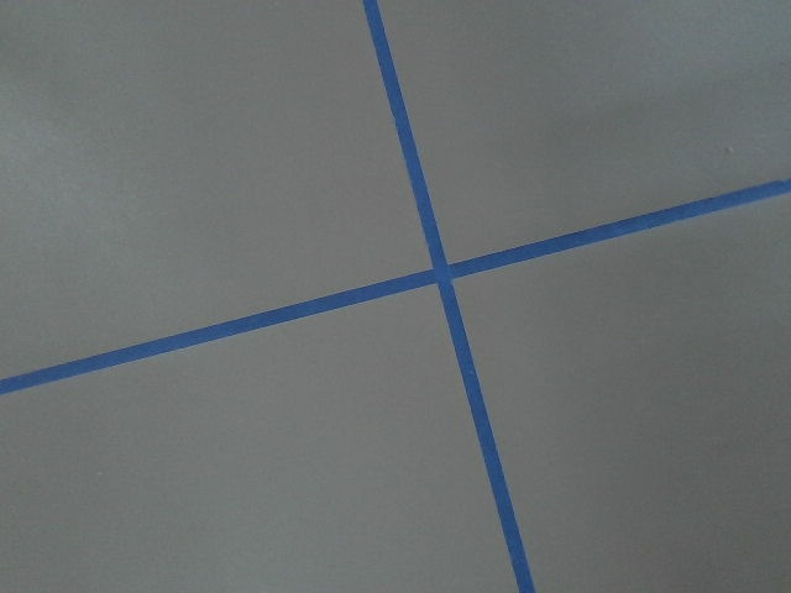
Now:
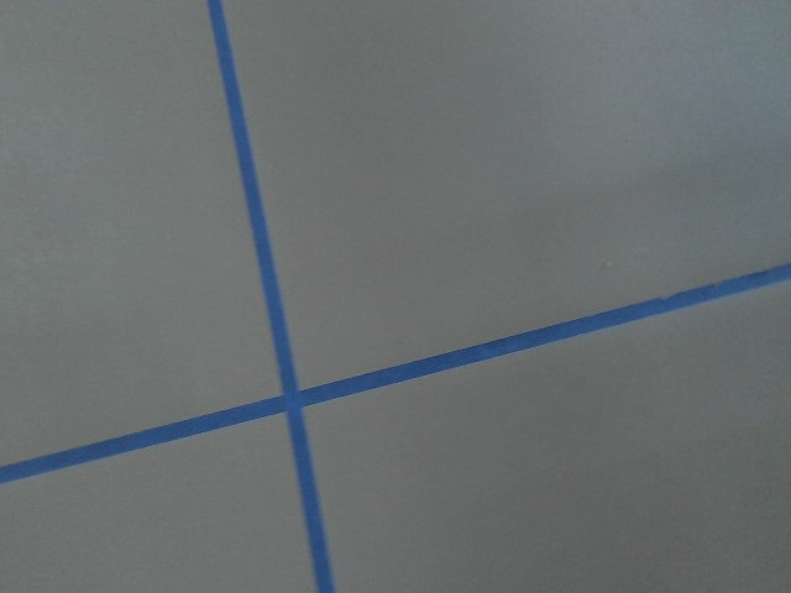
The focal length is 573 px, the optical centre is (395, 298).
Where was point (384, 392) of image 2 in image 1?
[524, 266]
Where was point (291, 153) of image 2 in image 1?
[432, 46]
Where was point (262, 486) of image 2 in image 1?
[418, 346]
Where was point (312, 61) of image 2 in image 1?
out of view
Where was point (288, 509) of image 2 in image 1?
[441, 366]
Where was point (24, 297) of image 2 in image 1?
[194, 183]
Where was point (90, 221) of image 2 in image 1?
[249, 113]
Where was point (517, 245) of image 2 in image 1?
[647, 131]
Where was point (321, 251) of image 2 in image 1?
[464, 139]
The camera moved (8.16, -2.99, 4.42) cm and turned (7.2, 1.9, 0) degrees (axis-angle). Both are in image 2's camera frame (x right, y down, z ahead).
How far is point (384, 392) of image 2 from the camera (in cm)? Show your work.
Same point in image 1: (524, 266)
Lens distortion: small
Corrected for the turn = (524, 266) rotated by (-7.2, -1.9, 0) degrees = (504, 338)
Parallax in x = 504 - 384 = 120 px
Pixels from centre = 504 - 395 = 109 px
Depth = (focal length * move right - pixels from centre * move ahead) / parallax = (573 * 8.16 - 109 * 4.42) / 120 = (4675.68 - 481.78) / 120 = 4193.9 / 120 = 34.9 cm
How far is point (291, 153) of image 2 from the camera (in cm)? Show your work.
Same point in image 1: (432, 46)
Lens distortion: small
Corrected for the turn = (432, 46) rotated by (-7.2, -1.9, 0) degrees = (412, 128)
Parallax in x = 412 - 291 = 121 px
Pixels from centre = 412 - 395 = 17 px
Depth = (focal length * move right - pixels from centre * move ahead) / parallax = (573 * 8.16 - 17 * 4.42) / 121 = (4675.68 - 75.14) / 121 = 4600.54 / 121 = 38.0 cm
